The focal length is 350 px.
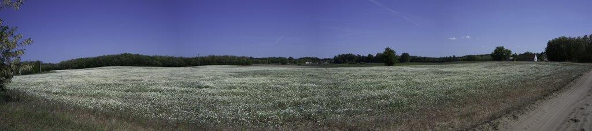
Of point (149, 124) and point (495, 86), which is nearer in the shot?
point (149, 124)

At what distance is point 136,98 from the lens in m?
19.4

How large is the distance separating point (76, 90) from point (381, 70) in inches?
1585

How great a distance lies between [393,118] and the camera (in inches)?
496

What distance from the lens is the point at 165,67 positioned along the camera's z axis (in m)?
73.4

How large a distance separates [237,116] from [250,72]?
35935 mm

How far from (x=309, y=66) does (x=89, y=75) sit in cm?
4226

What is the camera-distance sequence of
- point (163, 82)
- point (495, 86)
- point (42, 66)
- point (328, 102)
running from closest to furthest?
point (328, 102) < point (495, 86) < point (163, 82) < point (42, 66)

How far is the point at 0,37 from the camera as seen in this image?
37.5 feet

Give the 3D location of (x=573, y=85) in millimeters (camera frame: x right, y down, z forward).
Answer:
(19111, 1352, 24375)

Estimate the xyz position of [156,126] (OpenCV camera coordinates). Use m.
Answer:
(-3.82, 1.68, 9.73)

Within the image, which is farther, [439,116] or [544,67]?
[544,67]

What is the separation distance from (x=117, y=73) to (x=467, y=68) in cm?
5363

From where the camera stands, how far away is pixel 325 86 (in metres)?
28.4

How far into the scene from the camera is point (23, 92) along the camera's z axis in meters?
15.9

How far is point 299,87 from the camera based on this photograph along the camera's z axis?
2694cm

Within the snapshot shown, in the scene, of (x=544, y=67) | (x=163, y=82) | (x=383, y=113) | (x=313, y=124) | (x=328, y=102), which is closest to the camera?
(x=313, y=124)

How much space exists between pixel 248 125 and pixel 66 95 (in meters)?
14.6

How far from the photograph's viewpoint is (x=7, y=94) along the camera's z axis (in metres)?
12.3

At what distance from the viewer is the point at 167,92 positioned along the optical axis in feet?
77.2

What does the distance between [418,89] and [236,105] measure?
44.6 ft

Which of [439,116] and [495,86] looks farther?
[495,86]

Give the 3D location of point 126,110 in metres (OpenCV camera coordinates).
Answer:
(-6.75, 1.80, 14.15)
